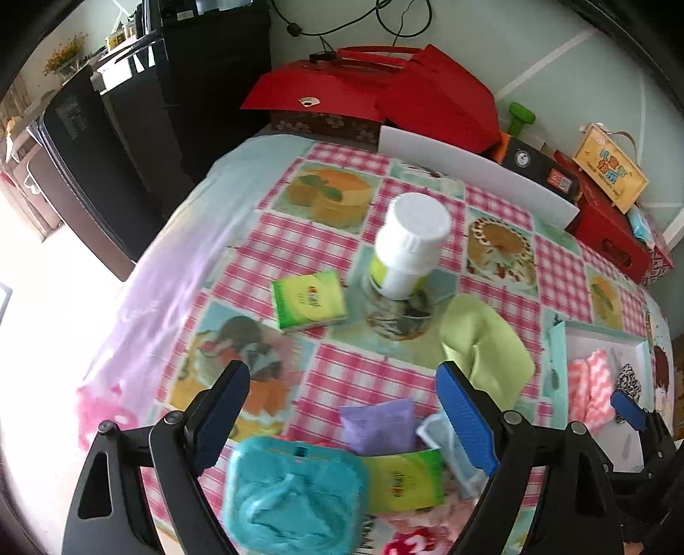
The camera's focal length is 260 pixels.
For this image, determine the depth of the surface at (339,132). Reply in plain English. About 52.5 cm from the camera.
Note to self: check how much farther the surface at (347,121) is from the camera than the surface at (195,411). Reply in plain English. 42.6 cm farther.
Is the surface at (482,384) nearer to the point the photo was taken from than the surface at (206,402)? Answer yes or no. No
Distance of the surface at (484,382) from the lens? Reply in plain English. Its depth is about 21.0 cm.
